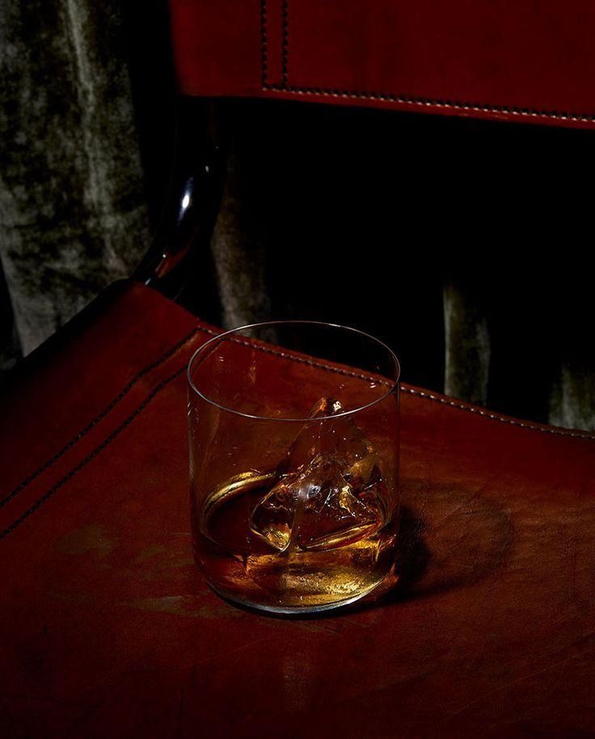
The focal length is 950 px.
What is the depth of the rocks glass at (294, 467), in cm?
56.3
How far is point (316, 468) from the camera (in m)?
0.563
